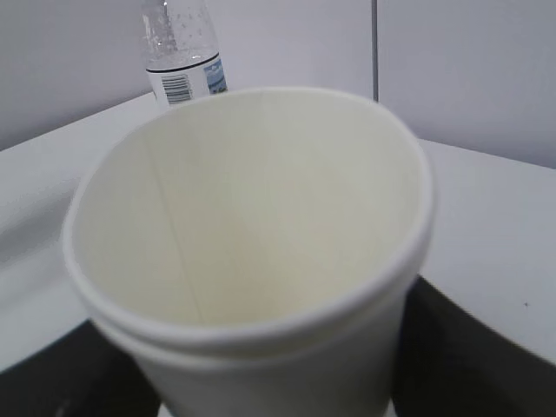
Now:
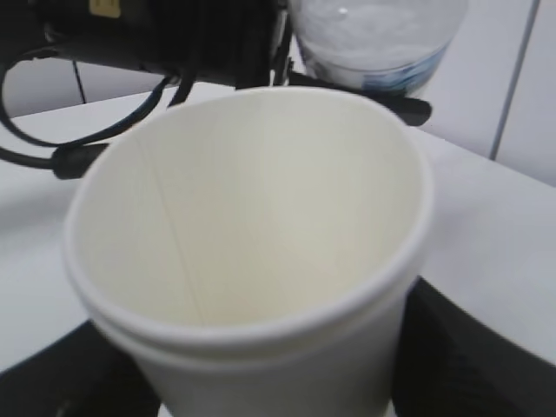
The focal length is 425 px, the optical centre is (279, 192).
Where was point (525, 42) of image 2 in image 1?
[377, 24]
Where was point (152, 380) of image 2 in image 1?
on the gripper
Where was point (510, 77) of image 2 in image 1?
[373, 56]
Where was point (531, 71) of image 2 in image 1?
[387, 48]
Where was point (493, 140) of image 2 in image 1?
hidden
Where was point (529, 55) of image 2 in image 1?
[383, 34]
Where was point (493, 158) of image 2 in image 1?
hidden
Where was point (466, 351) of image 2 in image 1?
on the gripper
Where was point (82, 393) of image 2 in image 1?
on the gripper
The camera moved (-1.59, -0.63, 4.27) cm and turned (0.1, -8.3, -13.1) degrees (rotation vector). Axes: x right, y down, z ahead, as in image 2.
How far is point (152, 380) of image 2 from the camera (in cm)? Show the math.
Match in image 1: it moves with the camera, so can't triangulate
Depth ~ 7.7 cm
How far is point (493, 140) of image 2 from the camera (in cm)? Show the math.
Match in image 1: hidden, so can't triangulate
Depth ~ 42.9 cm
